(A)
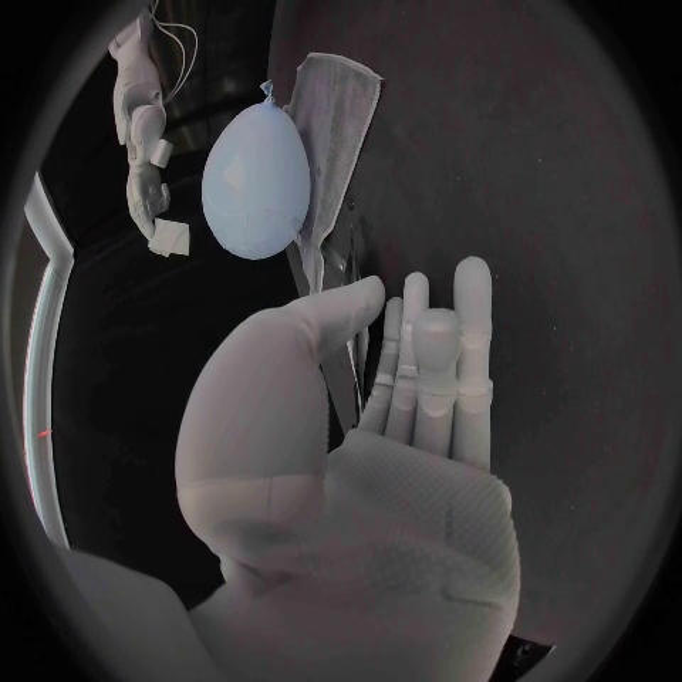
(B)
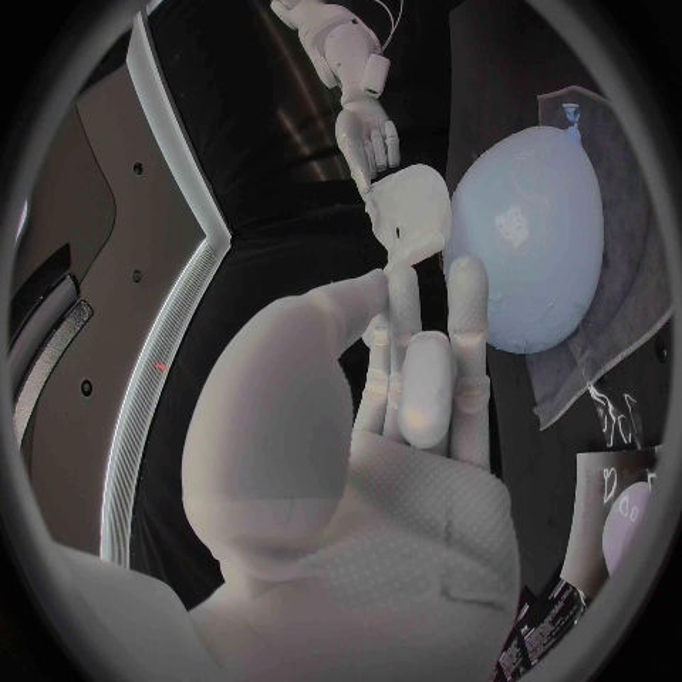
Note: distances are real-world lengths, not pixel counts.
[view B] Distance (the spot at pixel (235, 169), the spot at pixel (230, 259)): 52.8 centimetres.
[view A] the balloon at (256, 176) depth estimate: 18.8 centimetres.
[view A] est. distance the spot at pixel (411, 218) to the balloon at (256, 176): 18.8 centimetres.
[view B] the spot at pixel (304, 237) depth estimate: 112.2 centimetres.
